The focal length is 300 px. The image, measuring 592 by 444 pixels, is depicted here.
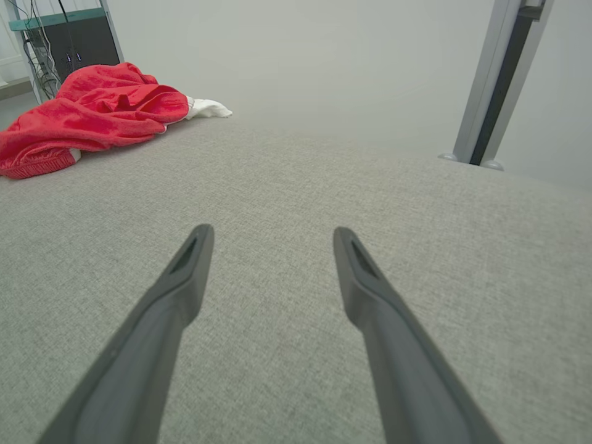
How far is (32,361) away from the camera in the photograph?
15.1 cm

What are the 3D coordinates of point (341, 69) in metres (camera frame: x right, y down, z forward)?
(0.091, -0.307, 0.606)

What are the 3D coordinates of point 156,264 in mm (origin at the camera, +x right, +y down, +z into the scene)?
(-94, 28, 198)

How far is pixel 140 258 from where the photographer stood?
0.666ft

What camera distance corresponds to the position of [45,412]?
0.132 m

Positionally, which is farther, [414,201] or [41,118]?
[41,118]

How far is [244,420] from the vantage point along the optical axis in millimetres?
127

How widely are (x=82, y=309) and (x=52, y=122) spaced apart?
10.33 inches

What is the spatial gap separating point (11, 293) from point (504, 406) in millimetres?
285

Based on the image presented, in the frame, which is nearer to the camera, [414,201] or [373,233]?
[373,233]

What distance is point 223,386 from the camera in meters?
0.138

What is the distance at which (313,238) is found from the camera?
21.5cm

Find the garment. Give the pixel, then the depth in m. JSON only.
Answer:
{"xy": [81, 120], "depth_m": 0.323}

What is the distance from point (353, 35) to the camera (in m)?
0.563

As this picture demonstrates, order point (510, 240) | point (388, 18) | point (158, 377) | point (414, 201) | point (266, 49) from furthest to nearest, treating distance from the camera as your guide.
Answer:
point (266, 49) > point (388, 18) > point (414, 201) > point (510, 240) > point (158, 377)

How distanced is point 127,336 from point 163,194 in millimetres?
225

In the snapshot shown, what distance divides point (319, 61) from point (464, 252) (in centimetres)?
54.8

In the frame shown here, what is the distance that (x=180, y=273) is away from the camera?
8.1 centimetres
